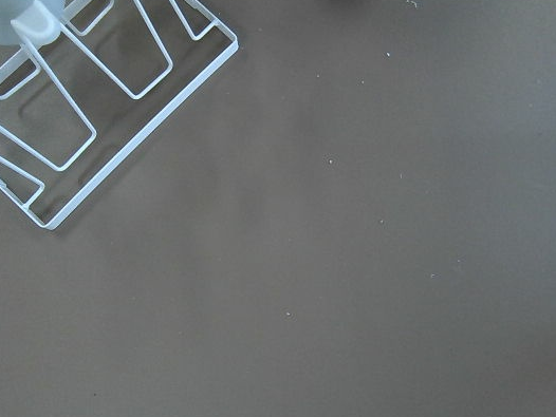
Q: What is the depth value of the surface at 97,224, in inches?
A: 16.1
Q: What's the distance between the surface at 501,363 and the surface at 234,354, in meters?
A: 0.213
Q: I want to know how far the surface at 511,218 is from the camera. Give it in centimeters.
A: 41.0
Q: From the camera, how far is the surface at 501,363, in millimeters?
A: 388
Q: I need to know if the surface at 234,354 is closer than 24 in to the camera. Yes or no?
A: yes
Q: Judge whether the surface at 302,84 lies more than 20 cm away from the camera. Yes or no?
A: yes
